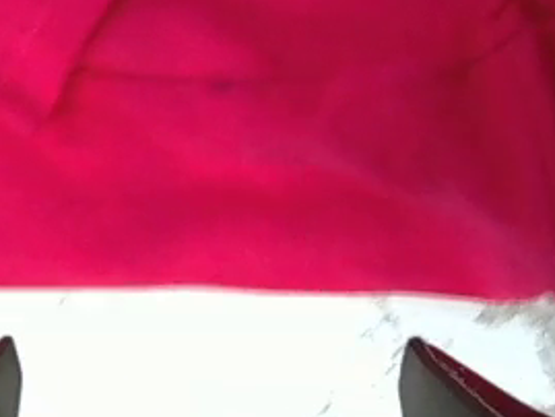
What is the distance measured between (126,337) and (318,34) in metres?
0.113

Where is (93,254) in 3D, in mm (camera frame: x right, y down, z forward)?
(-56, 14, 242)

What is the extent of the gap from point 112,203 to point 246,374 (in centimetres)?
6.4

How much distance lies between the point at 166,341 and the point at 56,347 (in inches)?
1.67

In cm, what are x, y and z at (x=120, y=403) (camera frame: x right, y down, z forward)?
(-5.2, 6.4, 25.9)

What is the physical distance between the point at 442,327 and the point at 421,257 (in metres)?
0.021

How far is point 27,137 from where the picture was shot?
9.26 inches

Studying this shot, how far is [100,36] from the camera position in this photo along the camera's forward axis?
0.711 feet

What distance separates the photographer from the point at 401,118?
19.7 cm

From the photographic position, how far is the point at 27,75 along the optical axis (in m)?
0.228

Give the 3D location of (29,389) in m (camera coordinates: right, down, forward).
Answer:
(-0.086, 0.063, 0.272)

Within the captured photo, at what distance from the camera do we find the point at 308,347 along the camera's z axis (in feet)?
0.749

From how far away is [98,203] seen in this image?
23.4 centimetres

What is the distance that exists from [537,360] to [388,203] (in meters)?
0.055

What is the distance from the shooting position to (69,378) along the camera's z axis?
26.4 centimetres

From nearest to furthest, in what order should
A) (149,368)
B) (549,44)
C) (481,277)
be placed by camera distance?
(549,44) → (481,277) → (149,368)

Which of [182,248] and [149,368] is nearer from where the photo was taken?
[182,248]

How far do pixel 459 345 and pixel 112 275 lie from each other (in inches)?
4.06

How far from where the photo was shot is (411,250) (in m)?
0.206

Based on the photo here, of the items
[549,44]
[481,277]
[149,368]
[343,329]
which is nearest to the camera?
[549,44]

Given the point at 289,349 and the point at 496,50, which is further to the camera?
the point at 289,349

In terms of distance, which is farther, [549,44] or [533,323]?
[533,323]

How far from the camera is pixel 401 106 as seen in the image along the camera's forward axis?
19.6cm
